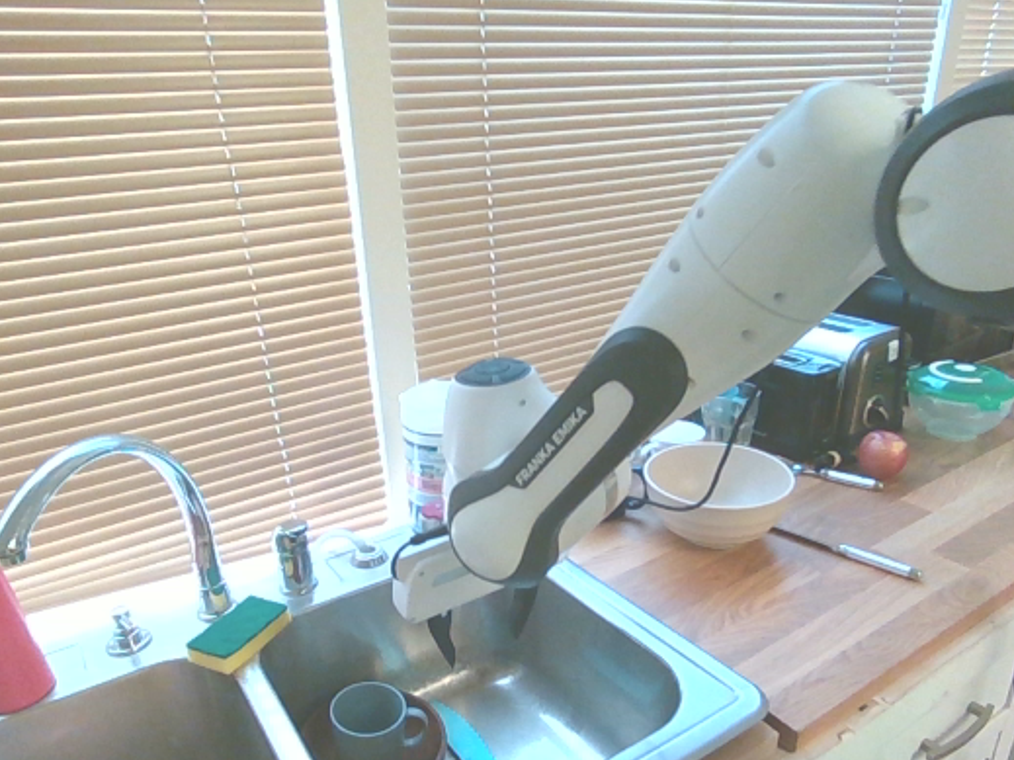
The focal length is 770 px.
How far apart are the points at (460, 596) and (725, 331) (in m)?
0.415
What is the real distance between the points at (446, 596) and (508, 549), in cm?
21.0
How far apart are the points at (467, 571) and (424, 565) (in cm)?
5.6
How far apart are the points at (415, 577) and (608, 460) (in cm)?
28.6
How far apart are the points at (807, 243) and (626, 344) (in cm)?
11.7
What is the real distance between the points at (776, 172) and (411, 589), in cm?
48.2
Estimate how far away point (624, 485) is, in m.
0.663
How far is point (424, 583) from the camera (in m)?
0.745
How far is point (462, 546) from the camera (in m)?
0.606
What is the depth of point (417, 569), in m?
0.732
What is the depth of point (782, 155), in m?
0.427
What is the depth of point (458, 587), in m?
0.772
